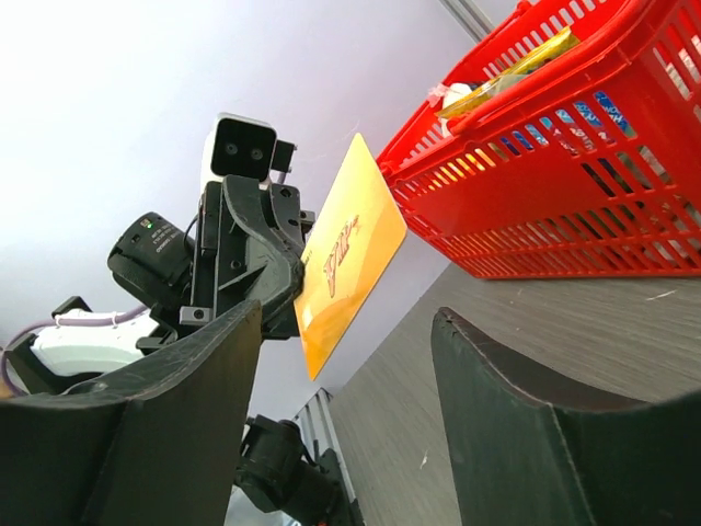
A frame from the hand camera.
Query: How far in the gripper's pointing direction does the yellow card @ (358,232) lie beyond the fingertips, in centimetres?
Result: 2.0
